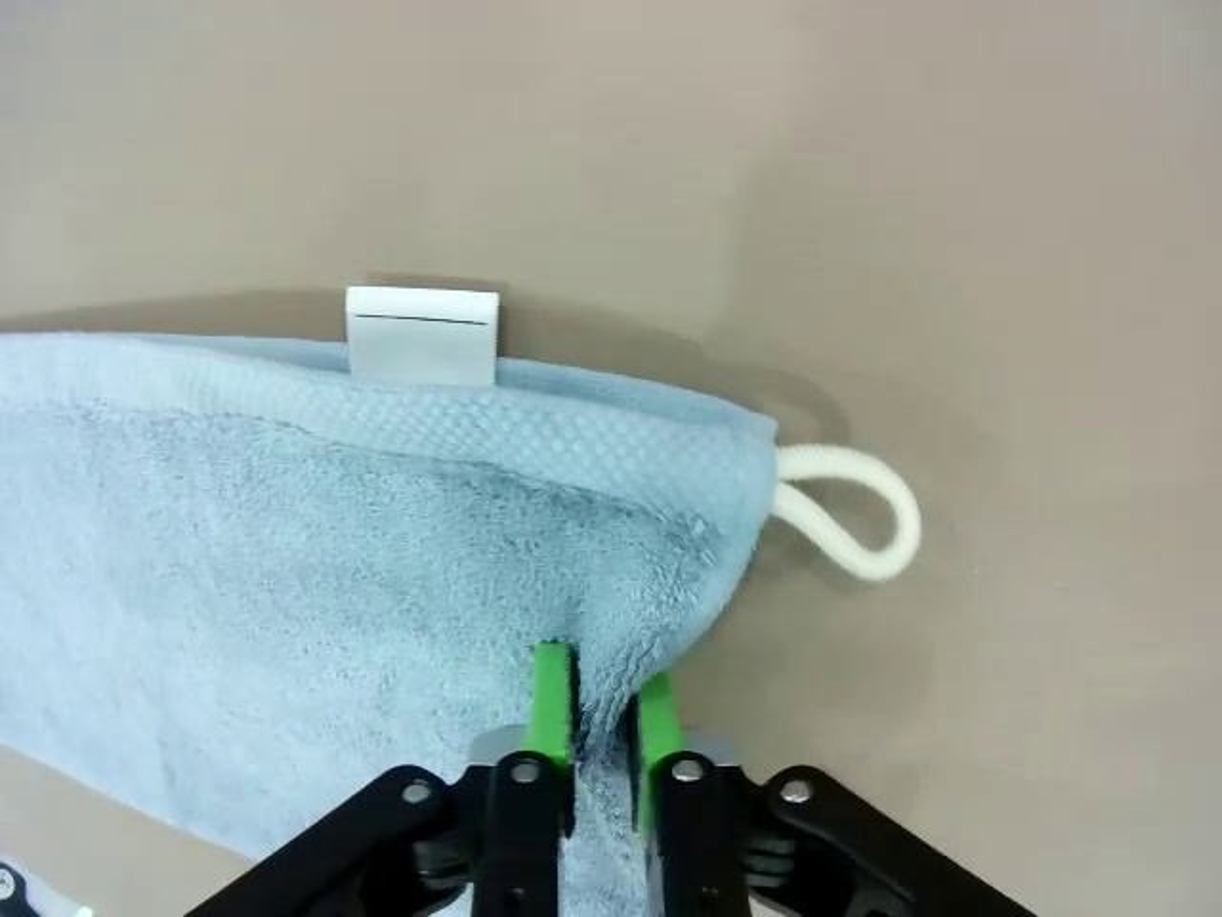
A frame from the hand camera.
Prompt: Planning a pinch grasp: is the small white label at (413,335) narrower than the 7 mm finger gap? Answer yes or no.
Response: no

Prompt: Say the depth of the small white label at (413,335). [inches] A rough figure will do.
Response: 5 in

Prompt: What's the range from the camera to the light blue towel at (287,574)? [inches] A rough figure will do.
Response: 6 in

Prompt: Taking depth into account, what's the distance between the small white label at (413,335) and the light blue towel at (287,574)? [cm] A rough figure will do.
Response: 6 cm

